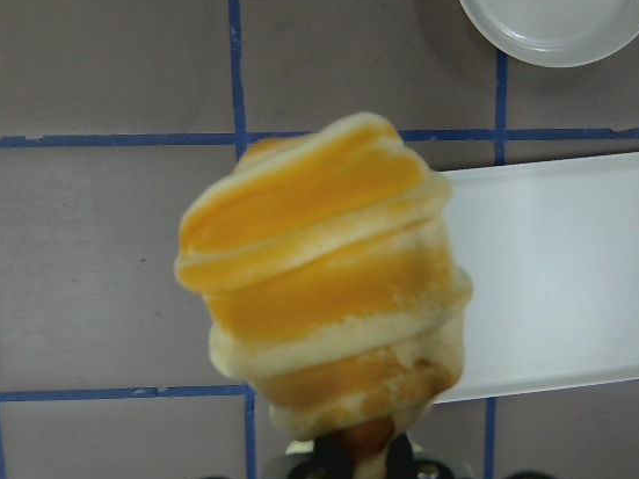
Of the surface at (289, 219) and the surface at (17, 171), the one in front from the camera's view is the surface at (289, 219).
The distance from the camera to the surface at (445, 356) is 121 millimeters.
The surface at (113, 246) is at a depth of 493 millimeters.
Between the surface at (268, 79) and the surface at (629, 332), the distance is 420 millimeters.
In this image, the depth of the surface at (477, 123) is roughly 492 millimeters.
